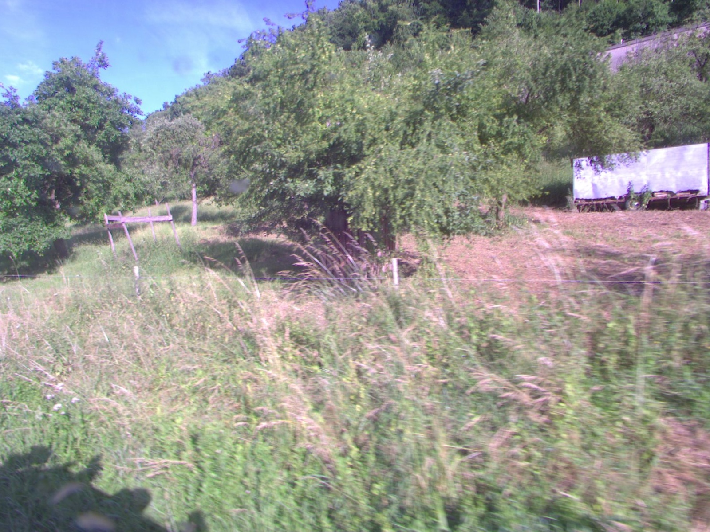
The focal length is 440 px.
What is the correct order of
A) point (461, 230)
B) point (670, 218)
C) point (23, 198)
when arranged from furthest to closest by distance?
1. point (670, 218)
2. point (23, 198)
3. point (461, 230)

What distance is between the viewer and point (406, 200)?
7012mm

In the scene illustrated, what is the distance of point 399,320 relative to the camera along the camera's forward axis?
464 cm

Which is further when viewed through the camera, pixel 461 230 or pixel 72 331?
pixel 461 230

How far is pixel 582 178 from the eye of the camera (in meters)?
16.2

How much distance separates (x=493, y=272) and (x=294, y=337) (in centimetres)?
734

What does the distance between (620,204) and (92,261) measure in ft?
73.1

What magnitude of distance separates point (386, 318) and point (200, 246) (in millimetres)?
12794

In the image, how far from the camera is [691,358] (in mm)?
3574

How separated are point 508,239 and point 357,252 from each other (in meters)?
6.94

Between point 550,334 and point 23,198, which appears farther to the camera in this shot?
point 23,198

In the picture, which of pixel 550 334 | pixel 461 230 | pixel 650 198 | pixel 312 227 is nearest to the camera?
pixel 550 334

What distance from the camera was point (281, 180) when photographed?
9225 mm

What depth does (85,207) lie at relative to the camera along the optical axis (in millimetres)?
18306

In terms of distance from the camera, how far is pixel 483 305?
8367 millimetres

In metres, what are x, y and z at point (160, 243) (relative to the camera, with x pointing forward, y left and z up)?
(15.48, 6.97, 0.79)

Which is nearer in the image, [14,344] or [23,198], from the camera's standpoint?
[14,344]

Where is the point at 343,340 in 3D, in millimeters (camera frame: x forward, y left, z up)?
(4682, 127, -775)

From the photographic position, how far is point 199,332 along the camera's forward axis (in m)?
6.06

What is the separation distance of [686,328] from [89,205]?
19.6 meters

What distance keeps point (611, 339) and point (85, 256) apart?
19.7 metres

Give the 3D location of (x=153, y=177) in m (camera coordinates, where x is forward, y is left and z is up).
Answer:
(20.36, 9.50, 4.02)

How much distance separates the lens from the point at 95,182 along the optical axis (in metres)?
17.5
